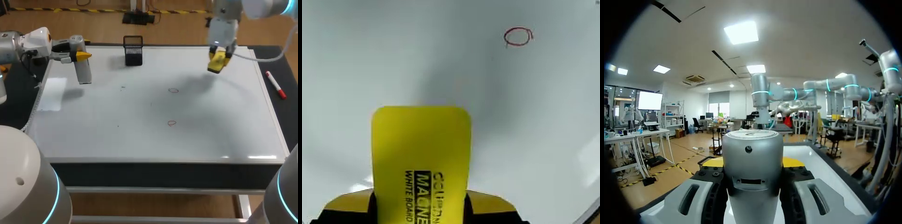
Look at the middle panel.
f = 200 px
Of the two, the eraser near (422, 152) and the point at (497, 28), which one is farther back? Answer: the point at (497, 28)
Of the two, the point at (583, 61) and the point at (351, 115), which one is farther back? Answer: the point at (583, 61)
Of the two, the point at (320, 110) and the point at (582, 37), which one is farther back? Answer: the point at (582, 37)
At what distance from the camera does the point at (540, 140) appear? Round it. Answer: 9 inches
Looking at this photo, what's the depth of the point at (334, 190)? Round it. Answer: 7 inches
